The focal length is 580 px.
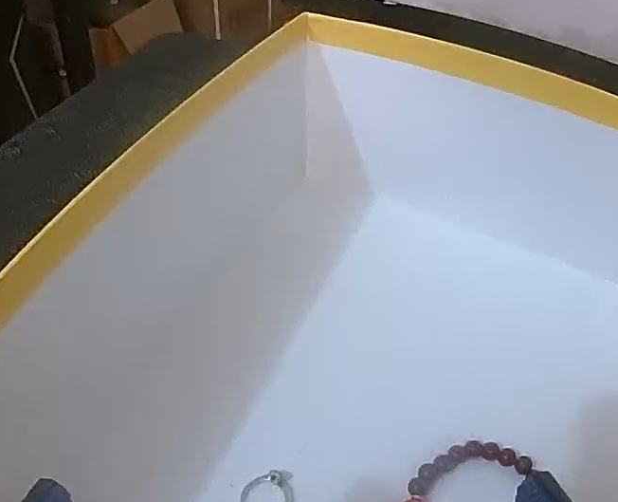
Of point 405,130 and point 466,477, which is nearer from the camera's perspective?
point 466,477

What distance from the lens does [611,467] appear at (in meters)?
0.216

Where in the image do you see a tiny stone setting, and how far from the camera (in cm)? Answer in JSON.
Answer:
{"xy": [276, 478], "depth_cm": 21.3}

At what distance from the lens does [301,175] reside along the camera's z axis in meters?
0.329

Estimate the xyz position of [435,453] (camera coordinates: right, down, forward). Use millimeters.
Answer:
(52, 81, 222)

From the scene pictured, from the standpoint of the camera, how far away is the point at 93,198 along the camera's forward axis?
175 mm

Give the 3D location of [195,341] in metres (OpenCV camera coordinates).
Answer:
(-0.050, 0.039, 0.251)

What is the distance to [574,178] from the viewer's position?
266 mm

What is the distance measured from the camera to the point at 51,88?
0.966 meters

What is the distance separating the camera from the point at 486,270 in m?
0.296

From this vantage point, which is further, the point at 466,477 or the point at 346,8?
the point at 346,8

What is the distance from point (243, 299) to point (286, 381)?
0.049 meters

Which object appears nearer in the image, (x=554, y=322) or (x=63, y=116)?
(x=554, y=322)

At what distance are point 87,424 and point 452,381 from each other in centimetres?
15.5

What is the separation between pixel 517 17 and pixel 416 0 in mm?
273

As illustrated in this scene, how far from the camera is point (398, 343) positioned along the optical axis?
26.2 centimetres

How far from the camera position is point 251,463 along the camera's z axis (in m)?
0.217

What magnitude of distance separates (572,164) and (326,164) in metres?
0.136
